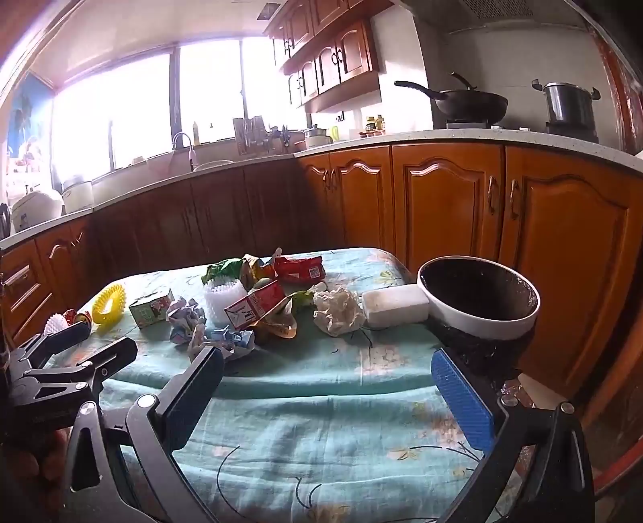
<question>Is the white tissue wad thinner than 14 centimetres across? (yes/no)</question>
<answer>Yes.</answer>
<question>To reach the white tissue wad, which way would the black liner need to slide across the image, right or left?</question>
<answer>Left.</answer>
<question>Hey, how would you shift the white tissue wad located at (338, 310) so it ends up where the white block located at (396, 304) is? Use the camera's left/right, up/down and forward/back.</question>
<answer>6.8 centimetres to the right / 0.8 centimetres up / 1.2 centimetres back.</answer>
